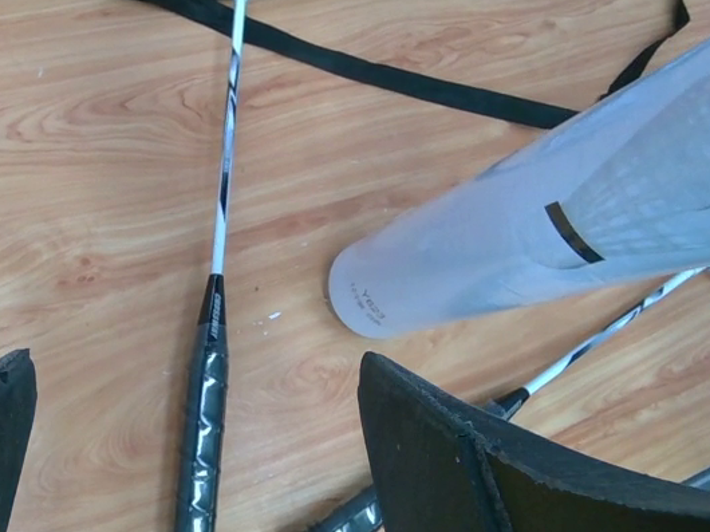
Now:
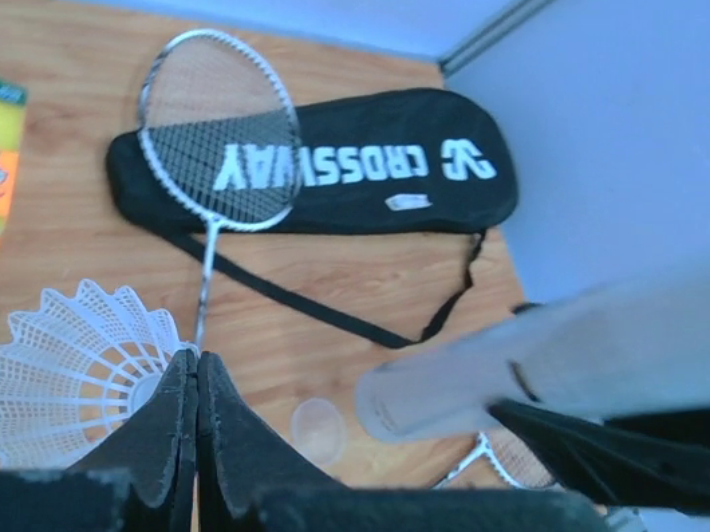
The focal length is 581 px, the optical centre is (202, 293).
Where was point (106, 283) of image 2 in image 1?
[99, 80]
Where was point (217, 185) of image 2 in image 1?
out of view
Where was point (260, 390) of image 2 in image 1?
[334, 202]
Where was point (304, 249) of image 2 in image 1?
[398, 3]
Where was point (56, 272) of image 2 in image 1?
[28, 73]
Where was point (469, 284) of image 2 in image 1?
[681, 24]
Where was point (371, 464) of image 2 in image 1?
hidden
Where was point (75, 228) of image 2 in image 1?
[49, 12]
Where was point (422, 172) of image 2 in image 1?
out of view
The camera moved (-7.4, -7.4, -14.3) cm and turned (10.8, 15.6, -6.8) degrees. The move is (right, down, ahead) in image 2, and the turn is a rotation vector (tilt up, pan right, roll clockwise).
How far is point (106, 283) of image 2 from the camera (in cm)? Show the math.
In image 1: (99, 80)
Lens distortion: small
With the camera's turn undone = (99, 80) rotated by (-10.8, -15.6, 6.8) degrees = (-45, 165)
Disparity in x = -45 - 106 = -151 px
Pixels from centre = -45 - 202 = -247 px
Depth = (focal length * move right - pixels from centre * move ahead) / disparity = (581 * (-7.4) - (-247) * (-14.3)) / (-151) = (-4299.4 - 3532.1) / (-151) = -7831.5 / (-151) = 51.9 cm
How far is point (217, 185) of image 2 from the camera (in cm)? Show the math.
In image 1: out of view, so can't triangulate
Depth ~ 59.9 cm
